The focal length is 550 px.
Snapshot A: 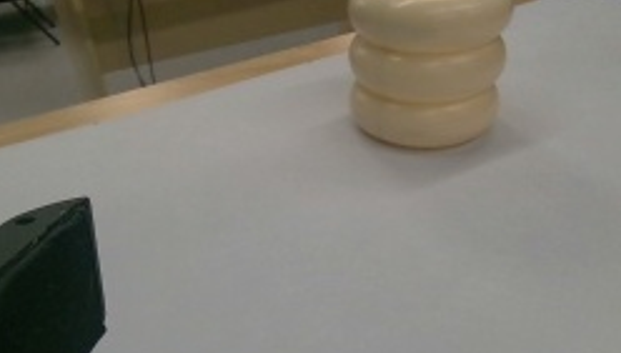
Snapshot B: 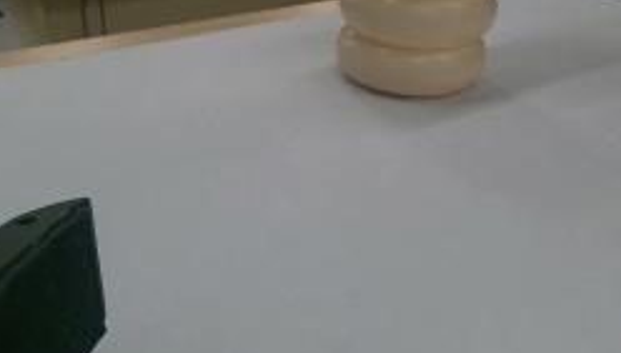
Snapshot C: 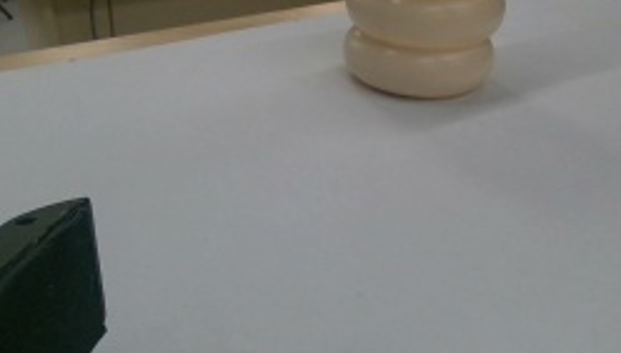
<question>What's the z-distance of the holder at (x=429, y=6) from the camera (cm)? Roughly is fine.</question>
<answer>Around 33 cm.</answer>
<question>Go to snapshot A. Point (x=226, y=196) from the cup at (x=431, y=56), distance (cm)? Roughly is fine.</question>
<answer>They're about 15 cm apart.</answer>
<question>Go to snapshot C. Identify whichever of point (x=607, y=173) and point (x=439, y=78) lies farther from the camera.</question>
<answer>Point (x=439, y=78) is farther.</answer>
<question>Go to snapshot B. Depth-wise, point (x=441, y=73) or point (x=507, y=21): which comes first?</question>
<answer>Point (x=441, y=73) is closer.</answer>
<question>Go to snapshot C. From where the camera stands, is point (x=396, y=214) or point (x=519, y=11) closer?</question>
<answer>The closer one is point (x=396, y=214).</answer>
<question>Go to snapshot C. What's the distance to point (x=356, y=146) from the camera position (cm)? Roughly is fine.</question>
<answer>I'd estimate 30 cm.</answer>
